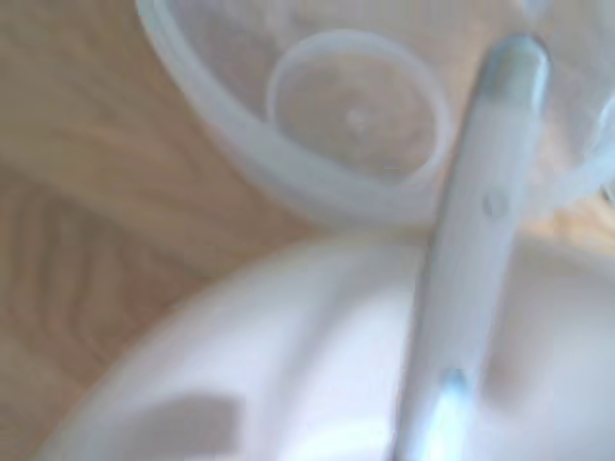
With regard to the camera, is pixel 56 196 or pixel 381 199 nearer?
pixel 381 199

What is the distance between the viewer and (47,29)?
253mm

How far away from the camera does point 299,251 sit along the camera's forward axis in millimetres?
233

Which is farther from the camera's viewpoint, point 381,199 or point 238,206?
point 238,206

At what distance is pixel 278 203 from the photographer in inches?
9.43

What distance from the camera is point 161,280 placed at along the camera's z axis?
0.718ft

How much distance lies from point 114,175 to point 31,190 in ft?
0.101

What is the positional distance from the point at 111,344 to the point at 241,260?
2.21 inches

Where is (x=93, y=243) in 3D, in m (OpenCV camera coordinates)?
(-0.084, 0.004, 0.220)

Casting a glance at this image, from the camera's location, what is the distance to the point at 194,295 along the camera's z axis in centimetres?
21.9

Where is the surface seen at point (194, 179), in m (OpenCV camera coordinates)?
(-0.050, -0.023, 0.238)

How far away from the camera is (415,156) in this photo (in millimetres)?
261

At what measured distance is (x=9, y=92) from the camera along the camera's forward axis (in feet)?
0.781

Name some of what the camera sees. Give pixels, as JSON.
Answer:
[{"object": "fork", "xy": [480, 211]}]

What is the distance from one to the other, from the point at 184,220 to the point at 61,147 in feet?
0.189

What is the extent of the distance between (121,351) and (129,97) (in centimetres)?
10.9

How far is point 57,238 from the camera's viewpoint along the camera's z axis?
218 millimetres
